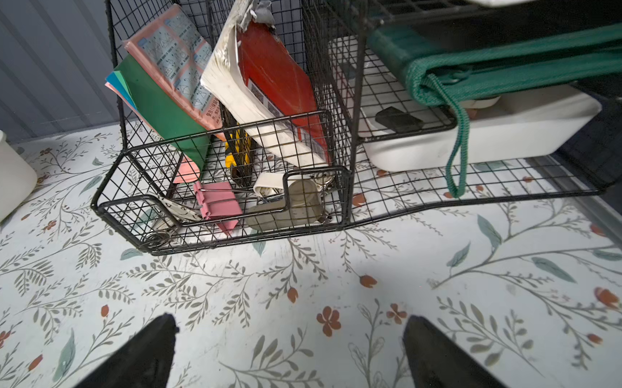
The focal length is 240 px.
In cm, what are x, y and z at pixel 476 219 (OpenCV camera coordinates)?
(13.8, 2.0, 21.5)

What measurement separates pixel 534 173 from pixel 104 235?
0.424 m

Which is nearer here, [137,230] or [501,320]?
[501,320]

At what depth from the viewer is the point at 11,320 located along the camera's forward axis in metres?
0.186

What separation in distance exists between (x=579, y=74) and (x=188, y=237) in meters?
0.314

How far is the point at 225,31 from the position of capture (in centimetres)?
18.3

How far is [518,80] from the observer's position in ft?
0.538

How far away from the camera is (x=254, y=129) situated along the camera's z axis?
0.201m

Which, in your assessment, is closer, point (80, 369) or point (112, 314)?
point (80, 369)

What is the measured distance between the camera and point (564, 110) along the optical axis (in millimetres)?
211

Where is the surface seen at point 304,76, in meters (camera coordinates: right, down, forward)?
(-0.011, -0.155, 0.342)

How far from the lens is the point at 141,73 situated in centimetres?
21.7

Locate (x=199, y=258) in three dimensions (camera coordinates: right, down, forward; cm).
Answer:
(-10.1, 5.4, 21.2)

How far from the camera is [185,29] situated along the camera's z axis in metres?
0.289

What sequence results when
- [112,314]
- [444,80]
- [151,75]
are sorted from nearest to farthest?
1. [444,80]
2. [112,314]
3. [151,75]

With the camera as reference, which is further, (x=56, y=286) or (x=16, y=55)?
(x=16, y=55)

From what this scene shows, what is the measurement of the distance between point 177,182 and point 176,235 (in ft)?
0.228

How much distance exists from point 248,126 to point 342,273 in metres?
0.133

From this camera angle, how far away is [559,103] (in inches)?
8.38

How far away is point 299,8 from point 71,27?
1.077 ft

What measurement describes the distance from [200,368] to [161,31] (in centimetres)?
30.1

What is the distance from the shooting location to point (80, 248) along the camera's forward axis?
228 millimetres

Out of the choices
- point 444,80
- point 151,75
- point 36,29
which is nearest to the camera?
point 444,80
